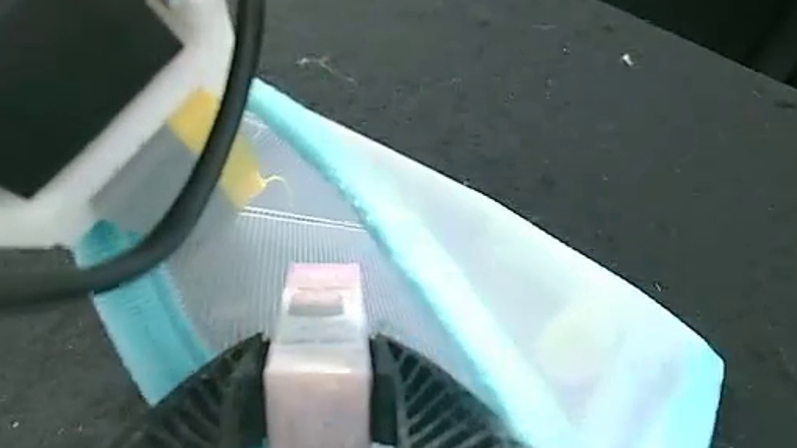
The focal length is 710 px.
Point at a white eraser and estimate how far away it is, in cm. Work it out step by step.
Location: (318, 372)
Endpoints: (266, 363), (370, 363)
Apparent size = 370 - 266 = 104 px
Real size ≈ 1.8 cm
Distance from the camera = focal length · real size / apparent size = 710 · 1.8 / 104 = 12.3 cm
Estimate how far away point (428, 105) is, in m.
0.35
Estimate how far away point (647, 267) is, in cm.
29.1
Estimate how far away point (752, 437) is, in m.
0.24
